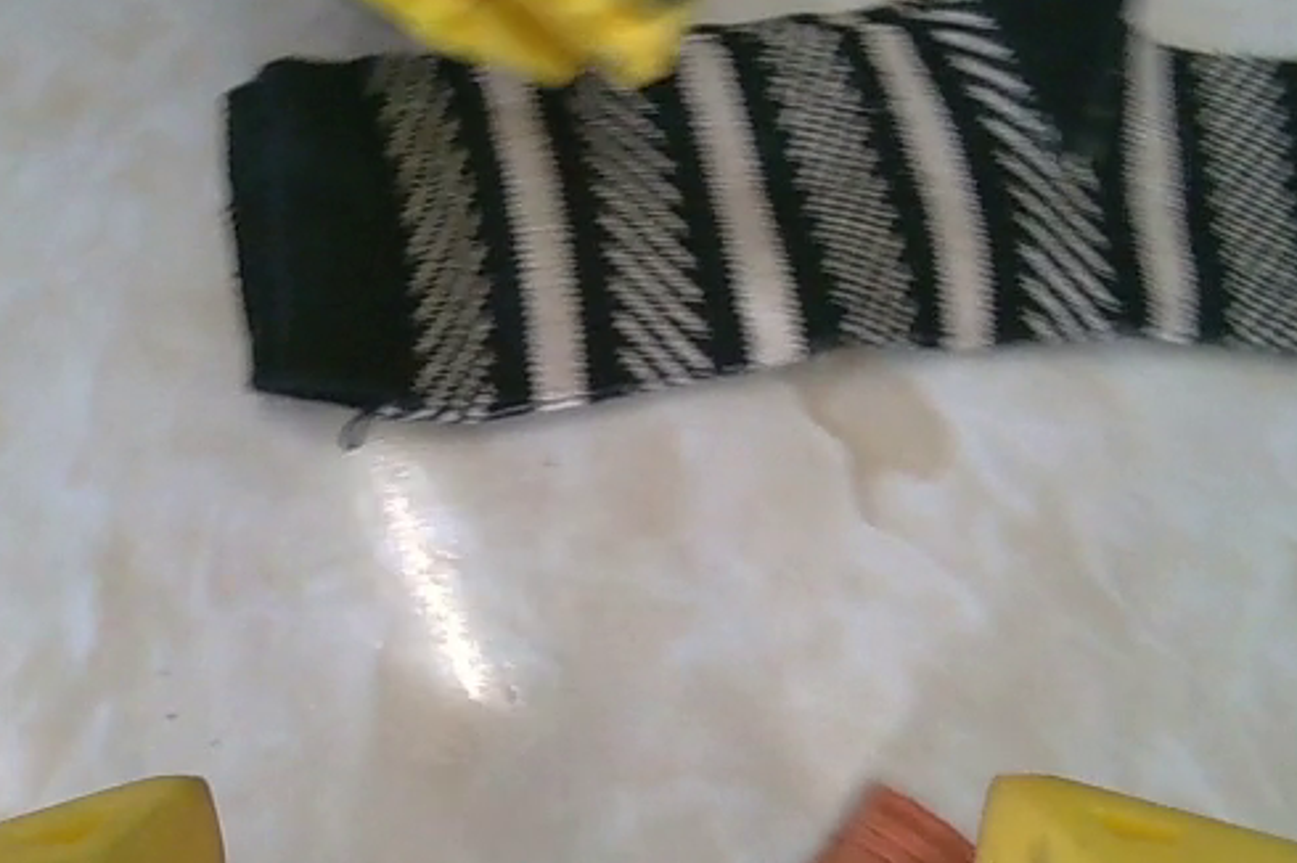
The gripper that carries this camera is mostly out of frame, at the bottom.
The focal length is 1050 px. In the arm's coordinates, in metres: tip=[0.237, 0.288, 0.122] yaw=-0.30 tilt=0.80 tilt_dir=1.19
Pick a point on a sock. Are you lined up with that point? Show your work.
Sock: at (970, 168)
Where the gripper would land, going straight down: (550, 820)
Error right in the picture ≈ 0.093 m
Error up in the picture ≈ 0.137 m
Picture right, in the arm's axes = (cos(yaw), sin(yaw)) = (cos(-0.30), sin(-0.30)) = (0.955, -0.296)
Picture up, in the arm's axes = (-sin(yaw), cos(yaw)) = (0.296, 0.955)
Move = error right × picture right + error up × picture up = 0.093 × (0.955, -0.296) + 0.137 × (0.296, 0.955) = (0.129, 0.103) m
Goal = tip + move = (0.237, 0.288) + (0.129, 0.103) = (0.366, 0.391) m
Distance to move = √(0.129² + 0.103²) = 0.165 m
Lined up (within 0.02 m)? 0.165 ≥ 0.02, so no
